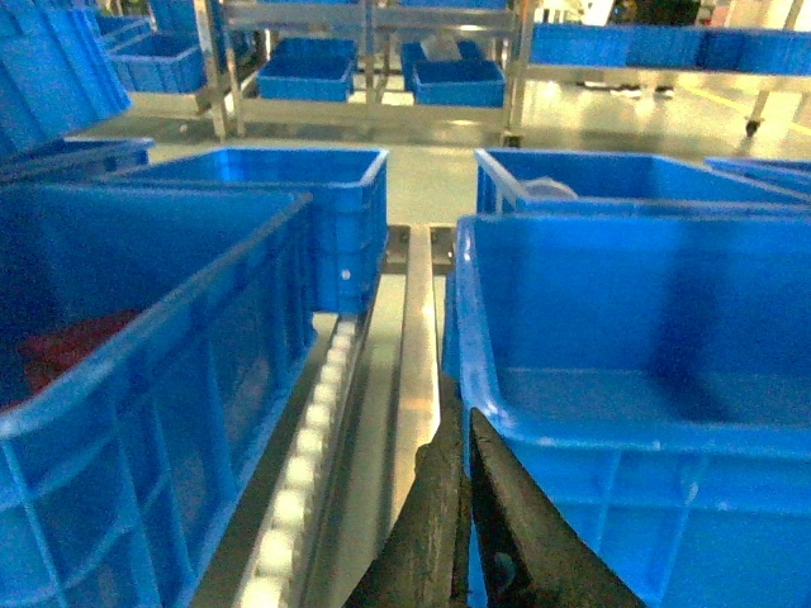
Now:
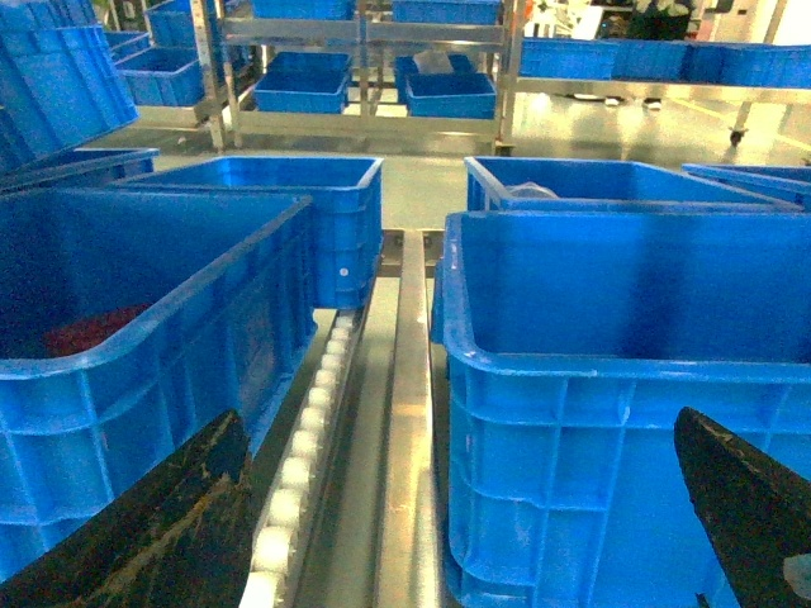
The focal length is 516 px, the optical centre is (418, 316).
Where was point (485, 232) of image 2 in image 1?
[501, 238]
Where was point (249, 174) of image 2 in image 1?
[248, 166]
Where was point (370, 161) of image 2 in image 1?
[375, 153]
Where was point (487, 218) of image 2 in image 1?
[502, 222]
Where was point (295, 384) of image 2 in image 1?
[293, 397]
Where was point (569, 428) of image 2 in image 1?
[619, 507]
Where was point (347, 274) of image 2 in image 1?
[350, 277]
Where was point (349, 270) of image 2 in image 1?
[351, 273]
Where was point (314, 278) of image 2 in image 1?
[314, 281]
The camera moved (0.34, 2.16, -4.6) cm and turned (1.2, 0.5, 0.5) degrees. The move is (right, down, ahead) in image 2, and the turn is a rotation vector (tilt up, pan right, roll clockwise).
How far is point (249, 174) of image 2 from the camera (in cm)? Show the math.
Match in image 1: (248, 166)
Lens distortion: small
Corrected for the turn = (248, 166) rotated by (-1.2, -0.5, -0.5) degrees = (243, 179)
Parallax in x = 243 − 249 = -6 px, too small to triangulate
Depth by eye ≈ 102.4 cm
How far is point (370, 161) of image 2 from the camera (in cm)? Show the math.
Match in image 1: (375, 153)
Lens distortion: small
Corrected for the turn = (375, 153) rotated by (-1.2, -0.5, -0.5) degrees = (369, 165)
Parallax in y = 165 − 161 = 4 px, too small to triangulate
Depth by eye ≈ 100.6 cm
